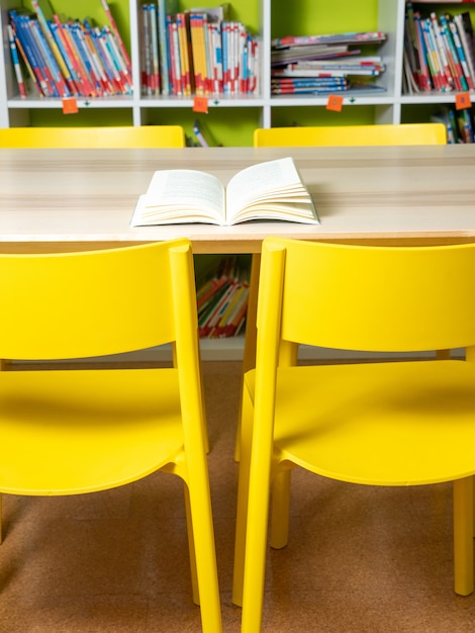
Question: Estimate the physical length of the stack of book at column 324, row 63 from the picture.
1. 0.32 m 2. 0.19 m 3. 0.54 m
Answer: 1.

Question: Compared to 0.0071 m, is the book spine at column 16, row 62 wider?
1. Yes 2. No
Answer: 1.

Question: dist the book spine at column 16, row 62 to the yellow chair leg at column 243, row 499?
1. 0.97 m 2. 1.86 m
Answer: 2.

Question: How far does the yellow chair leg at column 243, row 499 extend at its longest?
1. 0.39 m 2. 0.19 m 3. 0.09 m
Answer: 1.

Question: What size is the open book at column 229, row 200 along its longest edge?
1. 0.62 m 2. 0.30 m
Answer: 2.

